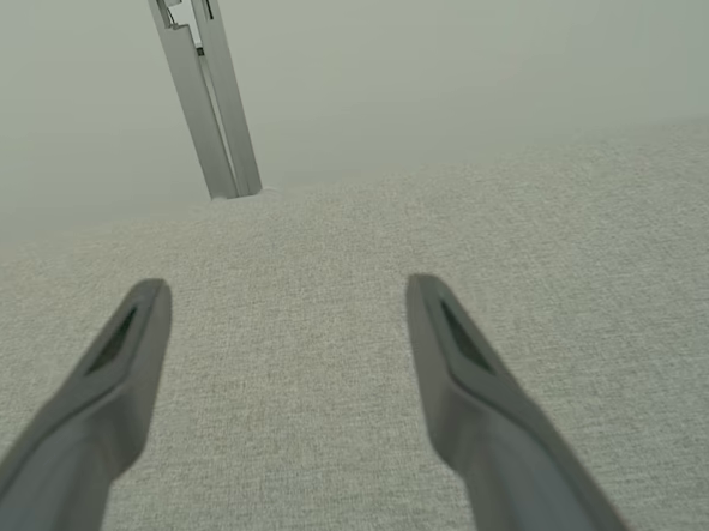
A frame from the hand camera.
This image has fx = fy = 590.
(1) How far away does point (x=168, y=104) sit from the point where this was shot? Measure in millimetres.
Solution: It's about 719 millimeters away.
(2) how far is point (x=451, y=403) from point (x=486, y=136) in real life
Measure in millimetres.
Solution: Just about 724 millimeters.
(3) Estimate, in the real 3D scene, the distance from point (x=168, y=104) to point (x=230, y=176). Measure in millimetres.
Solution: Roughly 126 millimeters in a straight line.
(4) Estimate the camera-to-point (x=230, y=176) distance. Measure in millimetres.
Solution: Roughly 783 millimeters from the viewpoint.
